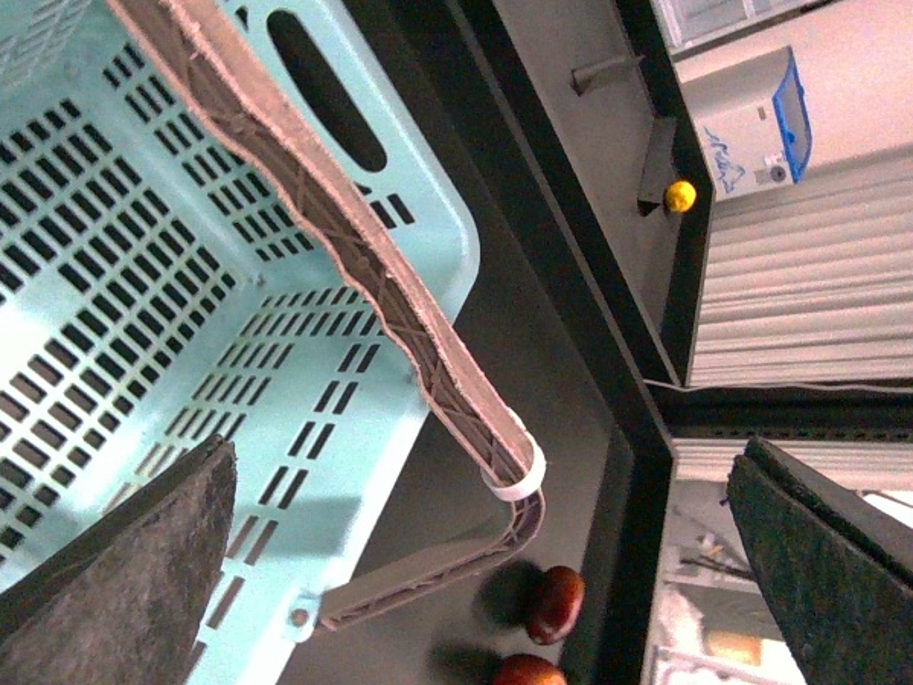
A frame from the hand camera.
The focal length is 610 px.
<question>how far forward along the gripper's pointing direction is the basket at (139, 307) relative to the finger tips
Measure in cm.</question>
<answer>Looks like 29.0 cm.</answer>
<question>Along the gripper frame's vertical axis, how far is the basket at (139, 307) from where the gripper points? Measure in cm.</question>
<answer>Move the gripper 12.8 cm down.</answer>
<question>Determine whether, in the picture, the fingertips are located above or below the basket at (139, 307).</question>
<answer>The fingertips appear below the basket at (139, 307) in the picture.</answer>
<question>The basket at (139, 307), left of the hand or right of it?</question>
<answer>From what I can see, left.</answer>
